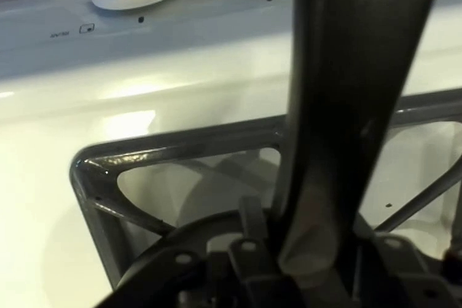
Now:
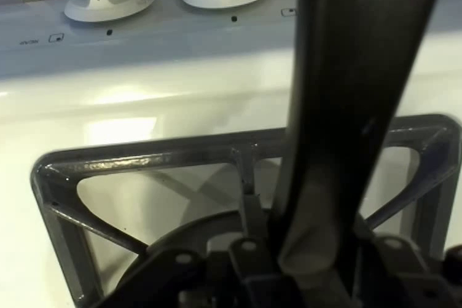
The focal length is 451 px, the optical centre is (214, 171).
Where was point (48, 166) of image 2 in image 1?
[88, 160]
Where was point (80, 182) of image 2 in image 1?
[121, 174]
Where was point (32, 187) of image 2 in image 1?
[71, 182]
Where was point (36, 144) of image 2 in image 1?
[74, 138]
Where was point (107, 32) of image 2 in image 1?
[139, 19]
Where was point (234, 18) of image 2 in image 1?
out of view
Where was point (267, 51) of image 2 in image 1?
hidden
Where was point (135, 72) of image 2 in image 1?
[174, 59]
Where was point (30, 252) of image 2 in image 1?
[70, 248]
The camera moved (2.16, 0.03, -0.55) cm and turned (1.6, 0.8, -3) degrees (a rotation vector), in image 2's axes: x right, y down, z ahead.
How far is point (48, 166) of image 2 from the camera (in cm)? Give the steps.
Same point in image 1: (88, 160)
Lens distortion: small
With the camera's turn undone = (88, 160) rotated by (-1.6, -0.8, 3) degrees = (82, 166)
Shift in x = 82 - 48 = 34 px
Pixels from centre = 82 - 214 = -132 px
Depth = (focal length * move right - pixels from centre * move ahead) / shift = (451 * 2.16 - (-132) * (-0.55)) / 34 = (974.16 - 72.6) / 34 = 901.56 / 34 = 26.5 cm
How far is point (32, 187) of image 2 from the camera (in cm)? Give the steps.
Same point in image 1: (71, 182)
Lens distortion: small
With the camera's turn undone = (71, 182) rotated by (-1.6, -0.8, 3) degrees = (63, 187)
Shift in x = 63 - 32 = 31 px
Pixels from centre = 63 - 214 = -151 px
Depth = (focal length * move right - pixels from centre * move ahead) / shift = (451 * 2.16 - (-151) * (-0.55)) / 31 = (974.16 - 83.05) / 31 = 891.11 / 31 = 28.7 cm
